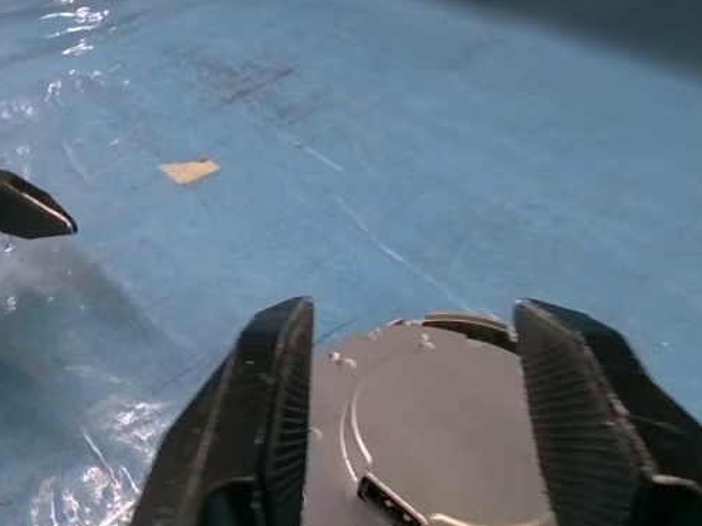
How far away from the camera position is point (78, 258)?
0.287m

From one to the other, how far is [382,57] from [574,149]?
0.566ft

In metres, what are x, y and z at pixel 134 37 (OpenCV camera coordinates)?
(-0.185, -0.193, 0.479)

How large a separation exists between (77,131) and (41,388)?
0.684 ft

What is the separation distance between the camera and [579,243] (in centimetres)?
27.6

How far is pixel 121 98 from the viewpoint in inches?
15.91

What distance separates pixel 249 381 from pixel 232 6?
528 millimetres

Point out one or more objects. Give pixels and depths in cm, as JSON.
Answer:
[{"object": "small tan scrap", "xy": [189, 172], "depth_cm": 33.7}]

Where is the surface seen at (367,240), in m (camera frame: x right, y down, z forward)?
(0.008, -0.011, 0.286)

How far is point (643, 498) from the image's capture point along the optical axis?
0.062 meters

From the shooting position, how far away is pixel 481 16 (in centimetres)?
47.7

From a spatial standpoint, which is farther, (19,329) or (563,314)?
(19,329)

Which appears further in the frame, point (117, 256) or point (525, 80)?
point (525, 80)

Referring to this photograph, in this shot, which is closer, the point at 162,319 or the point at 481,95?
the point at 162,319

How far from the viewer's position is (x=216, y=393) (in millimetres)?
73

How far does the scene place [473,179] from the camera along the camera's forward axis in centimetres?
31.7

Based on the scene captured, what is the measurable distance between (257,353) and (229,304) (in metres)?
0.186

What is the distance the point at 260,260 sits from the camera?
279 millimetres
